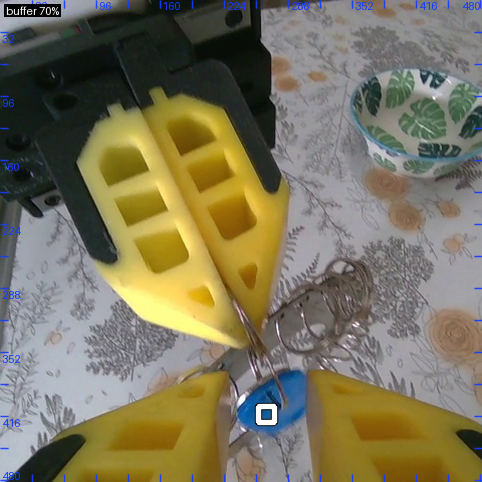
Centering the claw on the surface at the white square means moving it 0 mm left and 15 mm down.
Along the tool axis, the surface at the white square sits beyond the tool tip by 6 mm.
